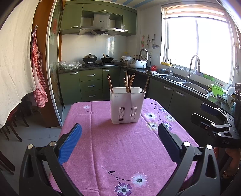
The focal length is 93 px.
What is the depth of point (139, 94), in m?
0.363
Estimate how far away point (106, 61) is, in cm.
198.1
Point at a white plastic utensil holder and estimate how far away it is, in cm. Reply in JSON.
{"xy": [127, 105], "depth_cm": 38.0}
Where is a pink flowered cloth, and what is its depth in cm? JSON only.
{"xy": [120, 147], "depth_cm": 30.2}
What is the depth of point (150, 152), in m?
0.280
